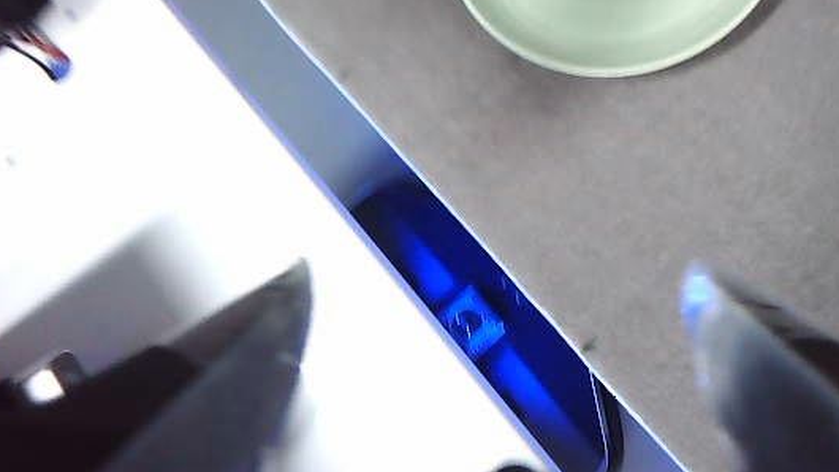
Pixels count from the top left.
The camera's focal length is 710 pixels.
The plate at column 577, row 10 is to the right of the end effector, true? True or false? True.
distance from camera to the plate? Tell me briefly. About 0.43 m from the camera.
